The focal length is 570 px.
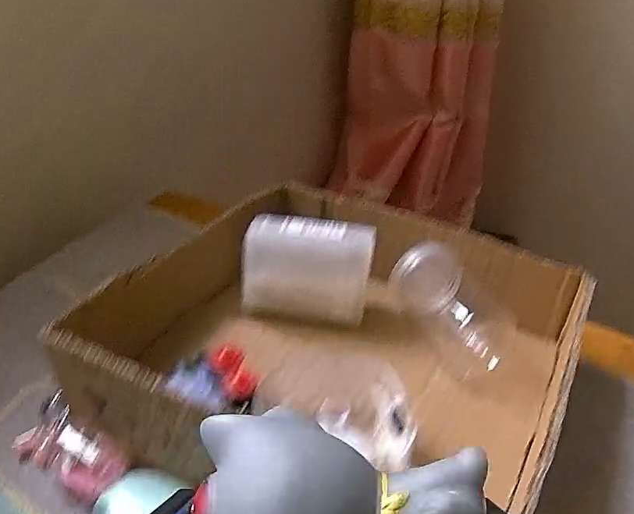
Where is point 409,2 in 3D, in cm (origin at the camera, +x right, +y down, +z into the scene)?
(13.2, -38.6, 81.0)

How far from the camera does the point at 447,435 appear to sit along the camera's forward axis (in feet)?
1.041

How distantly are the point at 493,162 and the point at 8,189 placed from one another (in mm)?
968

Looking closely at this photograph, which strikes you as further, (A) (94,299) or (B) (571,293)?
(B) (571,293)

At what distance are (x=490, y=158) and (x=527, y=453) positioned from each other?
0.983 m

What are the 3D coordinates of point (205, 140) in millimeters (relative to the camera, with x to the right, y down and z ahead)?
(-144, -155, 748)

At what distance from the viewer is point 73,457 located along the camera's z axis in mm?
280

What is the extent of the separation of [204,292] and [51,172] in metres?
0.254

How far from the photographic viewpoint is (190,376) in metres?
0.310

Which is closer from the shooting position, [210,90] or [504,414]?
[504,414]

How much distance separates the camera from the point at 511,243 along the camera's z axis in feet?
4.056

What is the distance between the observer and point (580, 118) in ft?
3.498

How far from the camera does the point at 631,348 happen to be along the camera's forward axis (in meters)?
0.437

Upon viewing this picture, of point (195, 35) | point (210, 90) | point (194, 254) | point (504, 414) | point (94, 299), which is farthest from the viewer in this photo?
point (210, 90)

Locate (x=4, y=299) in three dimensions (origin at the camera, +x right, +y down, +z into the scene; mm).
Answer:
(-255, 24, 429)

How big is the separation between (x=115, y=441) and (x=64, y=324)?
0.225 ft

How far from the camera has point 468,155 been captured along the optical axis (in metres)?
0.987

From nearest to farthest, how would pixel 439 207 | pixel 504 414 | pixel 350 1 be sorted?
pixel 504 414
pixel 350 1
pixel 439 207

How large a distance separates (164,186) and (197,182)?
65mm

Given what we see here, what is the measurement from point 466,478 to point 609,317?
1.225 meters

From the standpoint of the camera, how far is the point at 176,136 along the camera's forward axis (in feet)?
2.277

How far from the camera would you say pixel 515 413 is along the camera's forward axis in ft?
1.111

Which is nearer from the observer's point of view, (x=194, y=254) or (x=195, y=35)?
(x=194, y=254)
